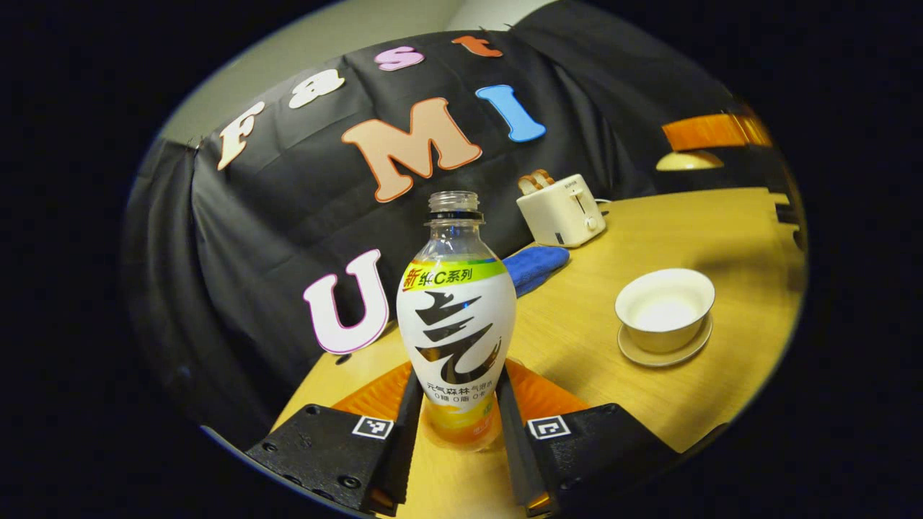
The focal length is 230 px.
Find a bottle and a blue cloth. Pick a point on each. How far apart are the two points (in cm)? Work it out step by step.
Bottle: pixel (456, 293), depth ≈ 8.7 cm
Blue cloth: pixel (533, 262), depth ≈ 42.5 cm
Gap across the image ≈ 14.4 cm
Depth gap = 42.5 − 8.7 = 33.8 cm
Total distance = √(gap across the image² + depth gap²) = √(14.4² + 33.8²) = 36.7 cm
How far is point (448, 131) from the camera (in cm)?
65.6
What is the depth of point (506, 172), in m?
0.71
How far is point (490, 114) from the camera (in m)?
0.68
